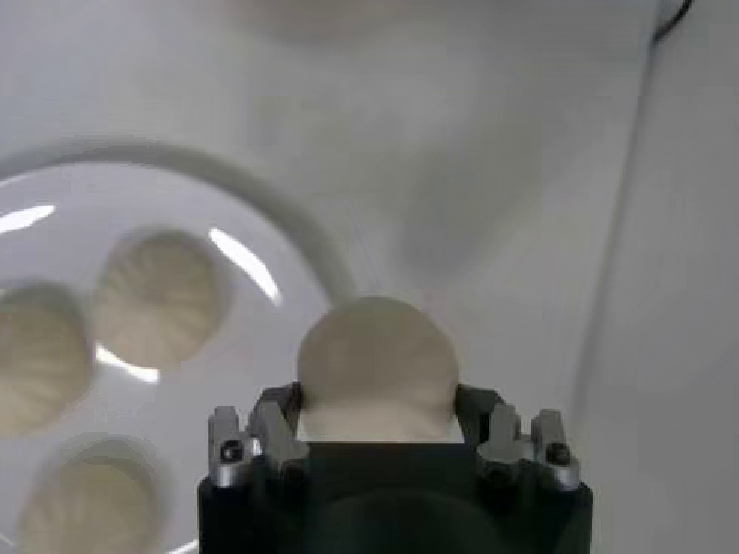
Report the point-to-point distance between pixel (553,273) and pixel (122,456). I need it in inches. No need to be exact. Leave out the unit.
14
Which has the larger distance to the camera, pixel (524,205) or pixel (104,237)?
pixel (524,205)
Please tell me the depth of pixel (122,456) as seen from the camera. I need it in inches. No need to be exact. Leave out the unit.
13
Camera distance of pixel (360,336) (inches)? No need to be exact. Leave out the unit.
9
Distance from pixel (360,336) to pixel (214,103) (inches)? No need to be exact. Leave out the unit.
9
